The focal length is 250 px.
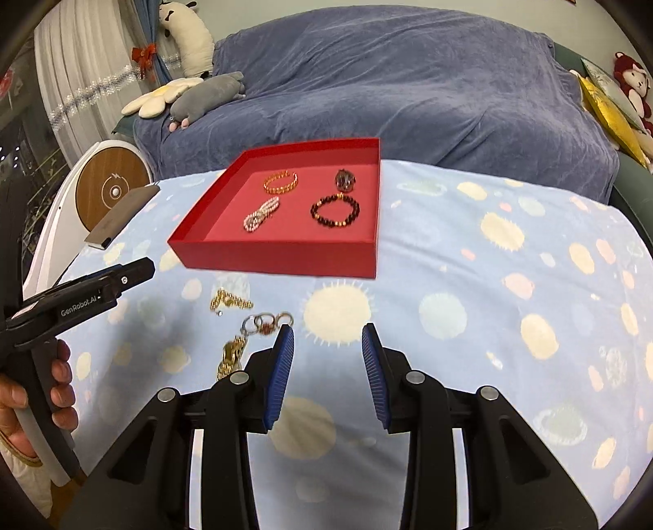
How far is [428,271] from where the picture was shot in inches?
9.20

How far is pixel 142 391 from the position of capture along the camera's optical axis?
7.14 inches

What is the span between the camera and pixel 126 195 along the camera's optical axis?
1.663ft

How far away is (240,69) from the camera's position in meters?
1.10

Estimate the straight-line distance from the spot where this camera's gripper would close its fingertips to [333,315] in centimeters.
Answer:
9.1

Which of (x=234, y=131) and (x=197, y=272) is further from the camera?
(x=234, y=131)

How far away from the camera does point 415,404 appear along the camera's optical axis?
66 mm

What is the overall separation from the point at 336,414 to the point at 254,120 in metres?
0.96

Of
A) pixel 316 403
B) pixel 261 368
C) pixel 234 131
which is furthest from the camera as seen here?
pixel 234 131

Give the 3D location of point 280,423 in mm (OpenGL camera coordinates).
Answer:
(-35, -121, -160)

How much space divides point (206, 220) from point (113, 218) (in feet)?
1.16

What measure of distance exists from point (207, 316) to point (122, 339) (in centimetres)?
13.7

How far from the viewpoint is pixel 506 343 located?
0.17 meters

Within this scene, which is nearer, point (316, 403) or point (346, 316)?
point (316, 403)

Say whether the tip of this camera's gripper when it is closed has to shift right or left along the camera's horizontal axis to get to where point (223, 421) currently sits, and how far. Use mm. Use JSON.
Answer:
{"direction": "left", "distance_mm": 30}

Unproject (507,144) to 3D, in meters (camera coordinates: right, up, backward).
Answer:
(0.581, 0.388, -0.583)

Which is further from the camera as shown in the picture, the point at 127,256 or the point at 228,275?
the point at 127,256

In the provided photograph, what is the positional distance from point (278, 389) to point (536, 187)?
47.6 cm

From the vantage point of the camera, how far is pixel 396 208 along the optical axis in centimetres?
30.2

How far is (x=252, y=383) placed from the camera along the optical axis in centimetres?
7.6

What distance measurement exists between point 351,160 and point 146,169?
1178mm

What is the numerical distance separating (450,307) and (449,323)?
16mm

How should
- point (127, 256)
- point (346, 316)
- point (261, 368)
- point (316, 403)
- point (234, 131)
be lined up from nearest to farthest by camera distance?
point (261, 368) < point (316, 403) < point (346, 316) < point (127, 256) < point (234, 131)

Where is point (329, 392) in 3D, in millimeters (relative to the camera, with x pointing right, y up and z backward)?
(2, -97, -174)

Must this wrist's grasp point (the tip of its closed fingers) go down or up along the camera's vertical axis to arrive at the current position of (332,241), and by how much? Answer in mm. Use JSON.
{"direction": "up", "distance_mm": 56}

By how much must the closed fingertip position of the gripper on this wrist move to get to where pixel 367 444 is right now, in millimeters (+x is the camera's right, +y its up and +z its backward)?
(27, -90, -12)

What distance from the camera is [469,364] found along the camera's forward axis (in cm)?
16.7
